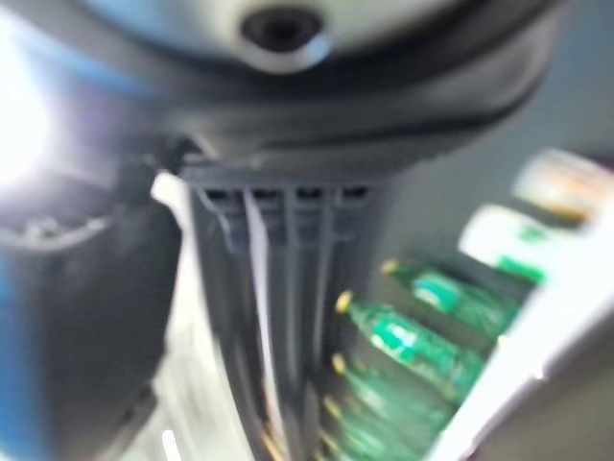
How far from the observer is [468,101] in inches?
2.11

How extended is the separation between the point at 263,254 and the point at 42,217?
6.8 cm

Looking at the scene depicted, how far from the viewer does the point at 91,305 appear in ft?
0.244

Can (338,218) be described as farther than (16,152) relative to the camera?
Yes

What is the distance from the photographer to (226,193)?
90 millimetres

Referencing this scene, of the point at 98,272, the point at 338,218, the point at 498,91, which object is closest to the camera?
the point at 498,91

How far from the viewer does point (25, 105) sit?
4.6 centimetres

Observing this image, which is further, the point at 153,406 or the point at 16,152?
the point at 153,406

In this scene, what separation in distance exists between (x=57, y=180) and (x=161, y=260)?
0.040 meters

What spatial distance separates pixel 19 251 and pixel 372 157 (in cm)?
8.0

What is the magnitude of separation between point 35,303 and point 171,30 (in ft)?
0.207

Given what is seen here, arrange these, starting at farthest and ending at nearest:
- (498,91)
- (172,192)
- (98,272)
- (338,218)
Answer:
(172,192), (338,218), (98,272), (498,91)

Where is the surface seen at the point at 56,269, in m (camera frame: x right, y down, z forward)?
(-0.055, 0.006, 0.063)

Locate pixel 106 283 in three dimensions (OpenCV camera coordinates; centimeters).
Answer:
(-5.3, 1.1, 7.7)

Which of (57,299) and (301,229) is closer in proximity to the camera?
(57,299)

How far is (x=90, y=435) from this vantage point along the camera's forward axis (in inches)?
3.49

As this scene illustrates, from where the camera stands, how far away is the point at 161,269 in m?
0.098

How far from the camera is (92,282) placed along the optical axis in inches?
2.85

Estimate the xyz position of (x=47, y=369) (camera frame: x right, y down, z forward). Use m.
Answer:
(-0.061, 0.030, 0.068)

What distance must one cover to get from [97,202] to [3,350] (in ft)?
0.122

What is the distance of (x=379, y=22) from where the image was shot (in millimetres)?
43

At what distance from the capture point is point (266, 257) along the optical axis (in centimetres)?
11.8
